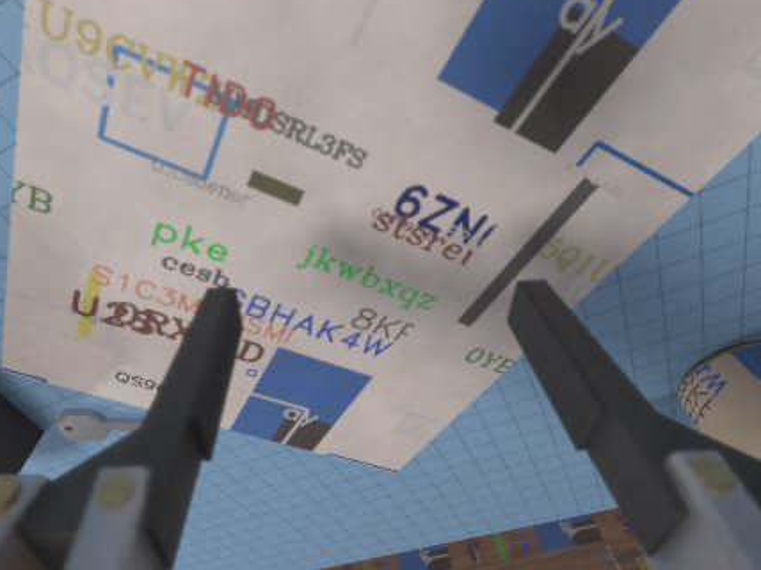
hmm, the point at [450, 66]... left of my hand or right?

right

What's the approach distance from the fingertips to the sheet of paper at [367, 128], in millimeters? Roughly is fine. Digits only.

52

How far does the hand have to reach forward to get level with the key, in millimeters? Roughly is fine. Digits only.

55

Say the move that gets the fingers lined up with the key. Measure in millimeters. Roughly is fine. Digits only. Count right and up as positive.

[-130, -125]

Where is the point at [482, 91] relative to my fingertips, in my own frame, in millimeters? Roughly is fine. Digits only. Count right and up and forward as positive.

[35, 37, 51]

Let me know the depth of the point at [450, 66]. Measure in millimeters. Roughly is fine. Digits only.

117

